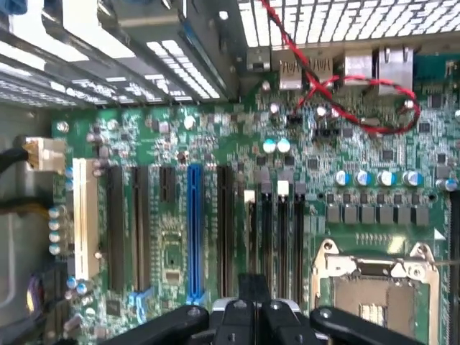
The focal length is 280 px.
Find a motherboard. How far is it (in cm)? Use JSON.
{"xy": [181, 199], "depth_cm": 20.2}
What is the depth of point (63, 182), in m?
0.22
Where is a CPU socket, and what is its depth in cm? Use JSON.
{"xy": [377, 289], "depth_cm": 18.0}
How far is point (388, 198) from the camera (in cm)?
17.8
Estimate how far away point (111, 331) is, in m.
0.21
